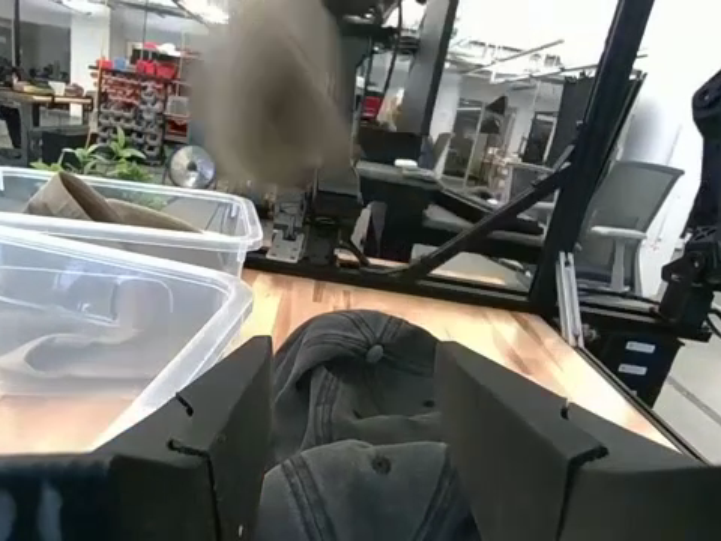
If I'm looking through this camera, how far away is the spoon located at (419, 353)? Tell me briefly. The camera can't see the spoon from here.
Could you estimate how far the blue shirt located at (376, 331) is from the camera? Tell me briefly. I don't see the blue shirt anywhere in the frame.
